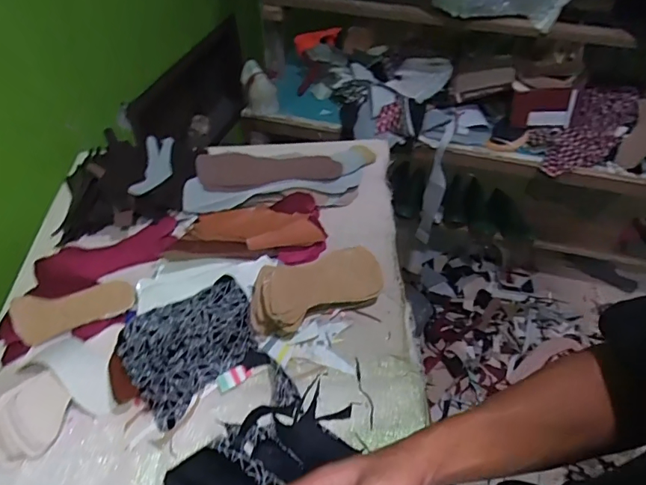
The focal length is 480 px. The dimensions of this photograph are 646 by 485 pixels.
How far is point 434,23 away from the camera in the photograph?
1.043 meters

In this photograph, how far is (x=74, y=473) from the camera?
553mm

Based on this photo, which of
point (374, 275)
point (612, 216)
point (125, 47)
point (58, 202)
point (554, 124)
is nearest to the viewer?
point (374, 275)

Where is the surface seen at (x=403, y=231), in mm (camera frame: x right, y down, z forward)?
(276, -37, 1647)

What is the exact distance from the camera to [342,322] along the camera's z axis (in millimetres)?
679

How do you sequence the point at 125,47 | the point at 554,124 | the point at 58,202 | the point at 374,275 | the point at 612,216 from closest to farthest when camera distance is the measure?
1. the point at 374,275
2. the point at 58,202
3. the point at 554,124
4. the point at 125,47
5. the point at 612,216

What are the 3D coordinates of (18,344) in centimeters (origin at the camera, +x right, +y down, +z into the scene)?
(-41.7, 14.0, 65.6)

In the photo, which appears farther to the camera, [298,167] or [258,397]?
[298,167]

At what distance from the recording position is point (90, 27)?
1.206m

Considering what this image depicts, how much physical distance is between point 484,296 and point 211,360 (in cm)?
109.3

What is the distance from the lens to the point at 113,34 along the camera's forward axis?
1244 mm

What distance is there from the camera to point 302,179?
0.831 m

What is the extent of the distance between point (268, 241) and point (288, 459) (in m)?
0.318

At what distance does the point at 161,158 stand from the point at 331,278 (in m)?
0.386

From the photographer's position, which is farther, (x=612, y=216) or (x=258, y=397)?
(x=612, y=216)

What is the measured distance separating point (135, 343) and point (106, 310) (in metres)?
0.122

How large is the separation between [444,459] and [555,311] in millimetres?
1276

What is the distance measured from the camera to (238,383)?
0.621m

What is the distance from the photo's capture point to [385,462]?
348mm

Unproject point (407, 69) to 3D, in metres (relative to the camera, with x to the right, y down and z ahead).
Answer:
(0.219, -0.449, 1.252)

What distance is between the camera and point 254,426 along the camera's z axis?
1.905 feet

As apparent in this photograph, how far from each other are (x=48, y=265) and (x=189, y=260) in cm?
23.5

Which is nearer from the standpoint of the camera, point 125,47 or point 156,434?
point 156,434
